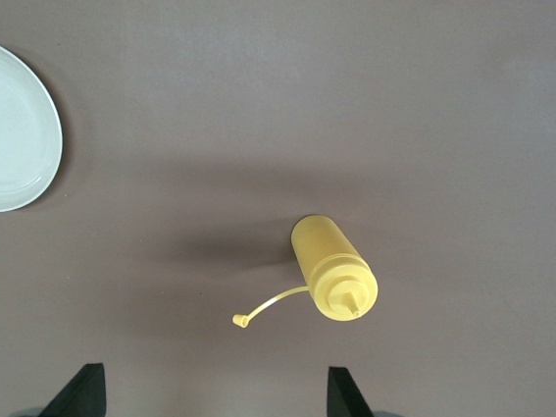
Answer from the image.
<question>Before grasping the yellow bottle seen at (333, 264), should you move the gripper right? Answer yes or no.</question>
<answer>Yes.</answer>
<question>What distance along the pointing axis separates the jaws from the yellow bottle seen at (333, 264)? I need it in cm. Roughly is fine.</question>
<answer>Only counting the approach direction, the yellow bottle seen at (333, 264) is forward of the fingertip plane by 20 cm.</answer>
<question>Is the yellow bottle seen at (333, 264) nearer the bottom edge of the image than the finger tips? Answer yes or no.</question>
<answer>No.</answer>
